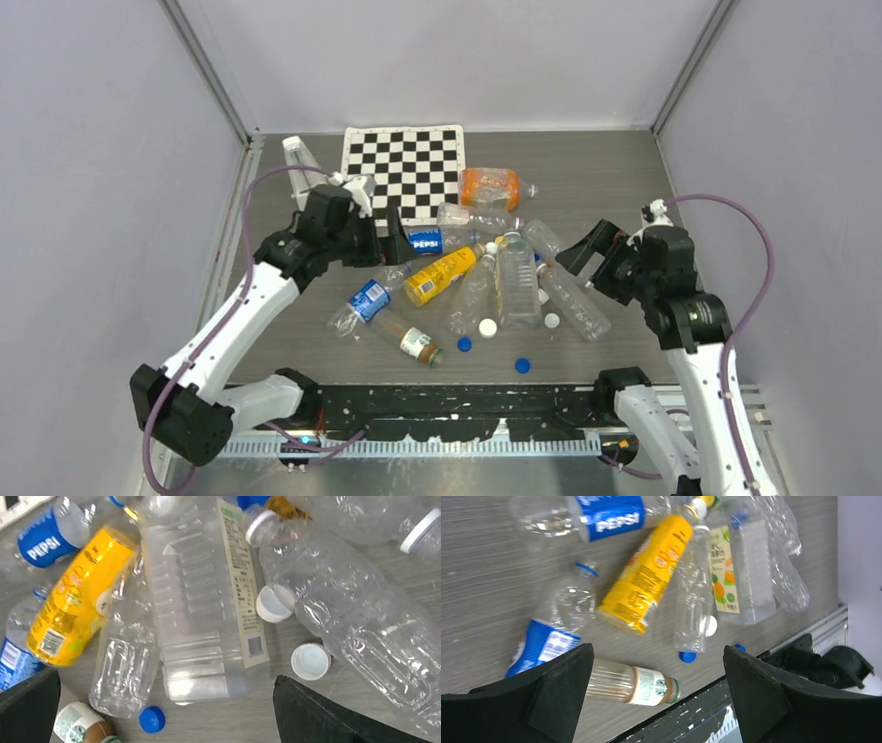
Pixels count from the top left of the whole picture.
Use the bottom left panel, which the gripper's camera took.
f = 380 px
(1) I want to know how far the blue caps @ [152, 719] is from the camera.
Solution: ~42.7 cm
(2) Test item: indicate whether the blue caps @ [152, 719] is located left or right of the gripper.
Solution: left
